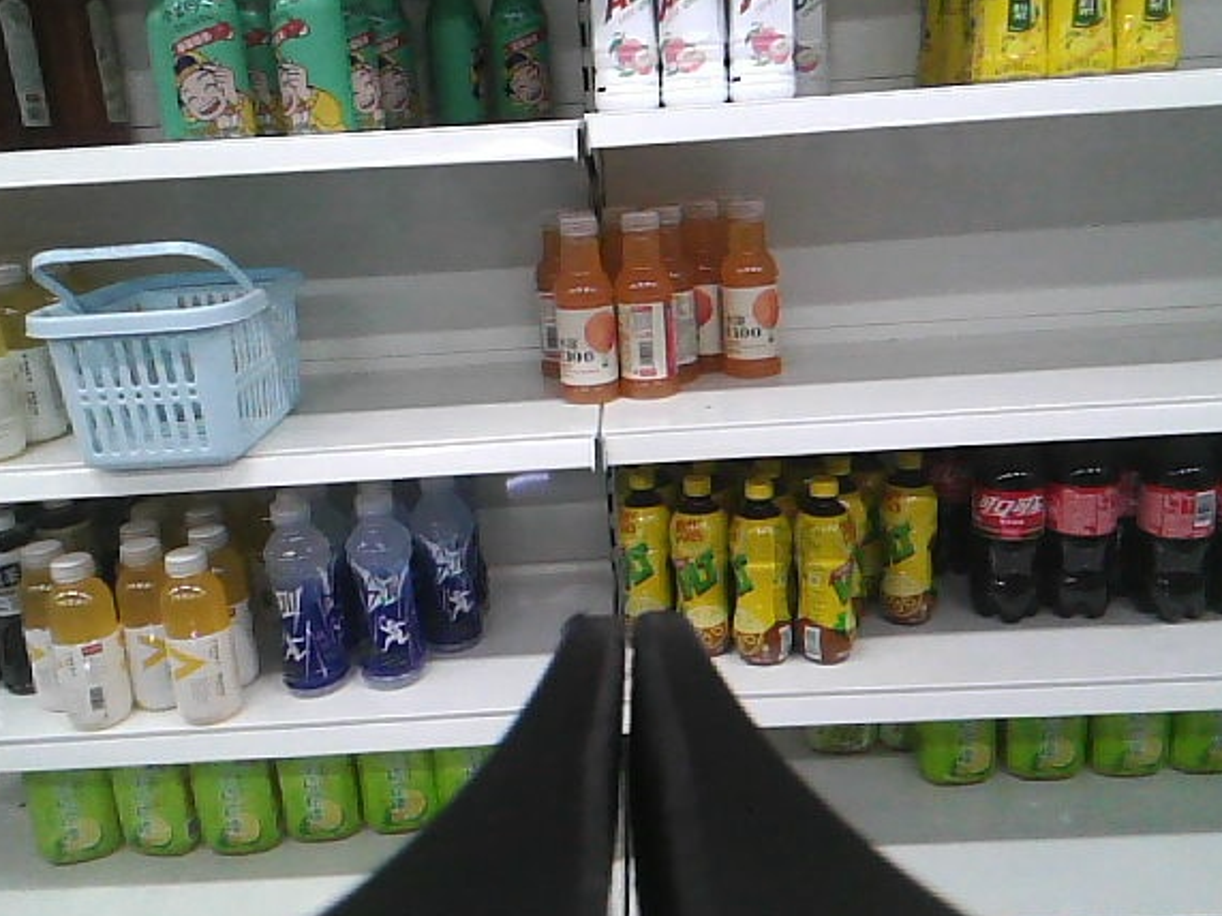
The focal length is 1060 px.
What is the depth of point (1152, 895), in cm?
114.4
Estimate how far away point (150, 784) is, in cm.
126.8
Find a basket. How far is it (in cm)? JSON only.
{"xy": [167, 354], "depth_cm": 96.5}
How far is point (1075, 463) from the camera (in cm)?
117.8
